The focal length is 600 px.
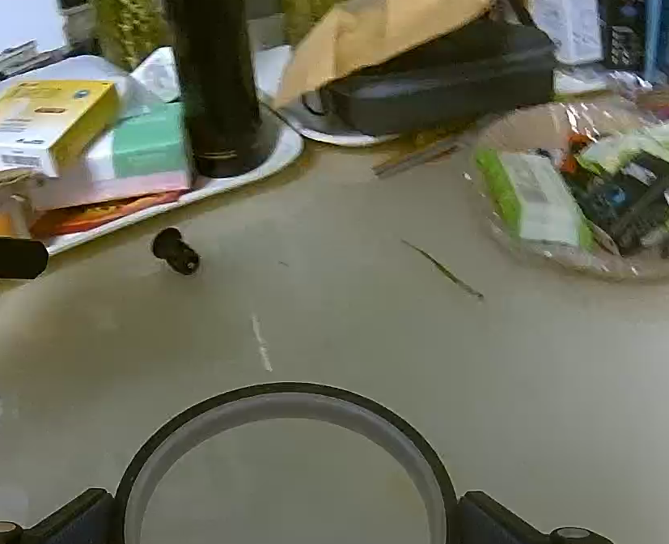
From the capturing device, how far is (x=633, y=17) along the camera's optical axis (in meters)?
0.590

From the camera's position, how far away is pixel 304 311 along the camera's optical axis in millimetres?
372

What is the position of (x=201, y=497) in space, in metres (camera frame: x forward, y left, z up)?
(0.133, 0.031, -0.053)

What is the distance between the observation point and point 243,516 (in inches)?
5.21

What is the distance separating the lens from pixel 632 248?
370 mm

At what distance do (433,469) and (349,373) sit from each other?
194mm

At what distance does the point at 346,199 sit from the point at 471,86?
0.145 m

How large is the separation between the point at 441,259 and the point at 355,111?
0.161 metres

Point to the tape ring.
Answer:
[287,524]

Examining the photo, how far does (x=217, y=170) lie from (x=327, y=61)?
0.128m

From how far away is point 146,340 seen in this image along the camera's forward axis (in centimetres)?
36.3

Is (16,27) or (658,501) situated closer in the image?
(658,501)

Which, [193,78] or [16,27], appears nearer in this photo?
[193,78]

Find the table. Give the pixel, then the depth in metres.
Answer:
(578, 375), 0.313 metres

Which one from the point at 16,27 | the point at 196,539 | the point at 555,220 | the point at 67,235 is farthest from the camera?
the point at 16,27

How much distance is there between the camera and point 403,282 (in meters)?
0.385

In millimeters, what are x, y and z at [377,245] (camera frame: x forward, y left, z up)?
(420, -30, 18)

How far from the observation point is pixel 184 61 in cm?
45.5

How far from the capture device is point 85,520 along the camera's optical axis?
4.24 inches
